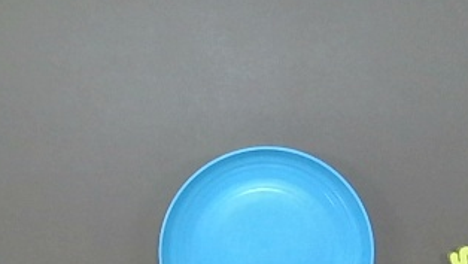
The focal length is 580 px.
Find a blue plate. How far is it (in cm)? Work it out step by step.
Location: (266, 243)
Edge pixels: (160, 252), (373, 252)
Span in pixels = 373 - 160 = 213 px
Real span ≈ 19.6 cm
Depth = focal length · real span / span in pixels = 580 · 19.6 / 213 = 53.4 cm
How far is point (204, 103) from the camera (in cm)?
54.4
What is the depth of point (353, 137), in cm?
54.4
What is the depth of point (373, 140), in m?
0.543
